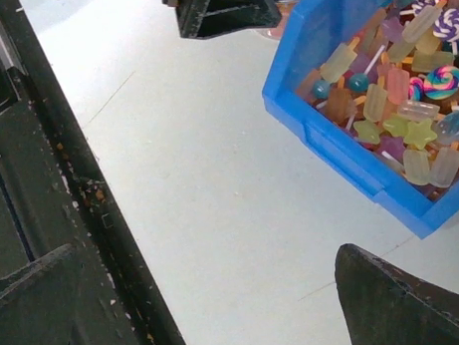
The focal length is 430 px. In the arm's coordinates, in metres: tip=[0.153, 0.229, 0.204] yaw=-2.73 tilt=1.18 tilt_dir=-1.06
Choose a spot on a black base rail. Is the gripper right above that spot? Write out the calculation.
Black base rail: at (82, 221)
Going straight down, the gripper lands at: (268, 292)
Error right in the image ~ -0.161 m
Error up in the image ~ 0.065 m
Image right, in the arm's axes = (cos(yaw), sin(yaw)) = (cos(-2.73), sin(-2.73)) = (-0.916, -0.400)
Image up, in the arm's axes = (-sin(yaw), cos(yaw)) = (0.400, -0.916)
Move = error right * image right + error up * image up = -0.161 * (-0.916, -0.400) + 0.065 * (0.400, -0.916) = (0.173, 0.005) m
Target = tip + move = (0.153, 0.229) + (0.173, 0.005) = (0.326, 0.234) m
Length of the move = sqrt(0.173**2 + 0.005**2) = 0.173 m
Lined up (within 0.02 m)? 0.173 >= 0.02, so no
